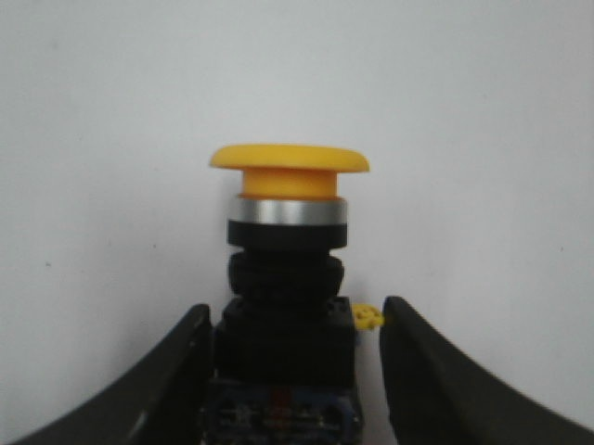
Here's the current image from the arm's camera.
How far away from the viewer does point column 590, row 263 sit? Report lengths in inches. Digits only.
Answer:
7
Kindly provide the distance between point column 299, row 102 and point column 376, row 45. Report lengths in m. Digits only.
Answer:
0.03
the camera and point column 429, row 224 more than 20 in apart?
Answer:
Nope
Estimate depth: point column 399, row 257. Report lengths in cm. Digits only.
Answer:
16
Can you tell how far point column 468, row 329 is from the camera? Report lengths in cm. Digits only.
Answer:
16
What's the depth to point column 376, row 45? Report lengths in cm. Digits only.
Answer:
16
